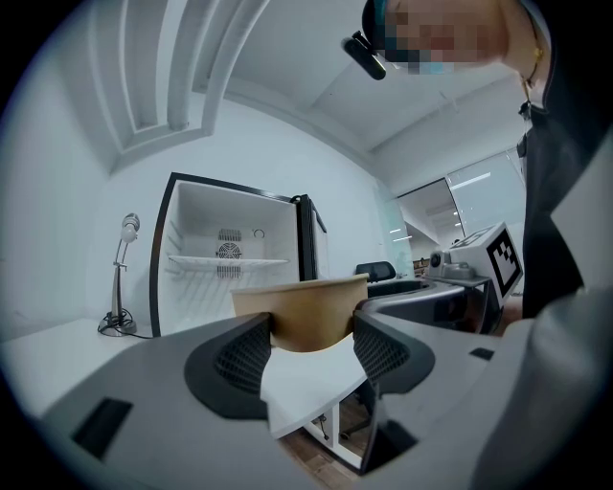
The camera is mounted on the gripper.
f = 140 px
**How far into the scene is the shared open mini fridge located at (206, 288), counting from the camera, in cm?**
45.1 cm

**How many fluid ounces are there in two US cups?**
16 fluid ounces

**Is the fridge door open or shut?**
It's open

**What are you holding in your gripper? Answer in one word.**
Bowl

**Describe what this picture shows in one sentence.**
A gripper holds a tan bowl in front of an empty, open mini fridge in a white room, with a desk lamp on the left and a person in dark clothing on the right.

